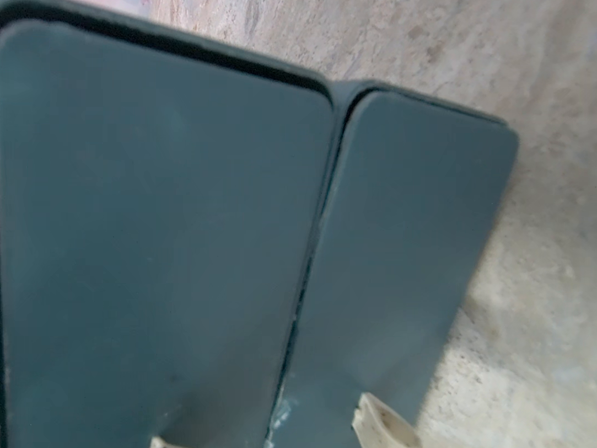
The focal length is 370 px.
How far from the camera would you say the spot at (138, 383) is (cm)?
7.7 centimeters
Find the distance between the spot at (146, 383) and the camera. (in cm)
7.9 centimeters
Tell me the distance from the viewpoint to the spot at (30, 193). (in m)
0.055 meters
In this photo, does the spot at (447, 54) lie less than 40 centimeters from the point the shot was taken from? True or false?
True
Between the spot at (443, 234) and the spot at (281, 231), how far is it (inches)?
2.4 inches
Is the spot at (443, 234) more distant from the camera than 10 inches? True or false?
False
